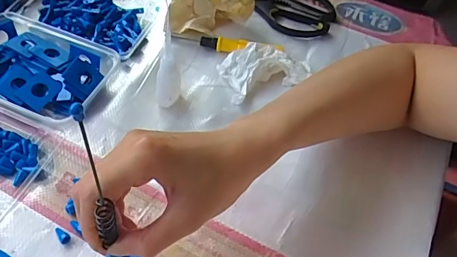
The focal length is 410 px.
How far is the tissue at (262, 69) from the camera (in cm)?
46.6
